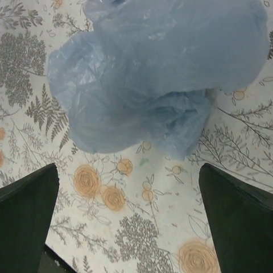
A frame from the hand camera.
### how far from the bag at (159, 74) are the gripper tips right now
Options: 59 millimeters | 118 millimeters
59 millimeters

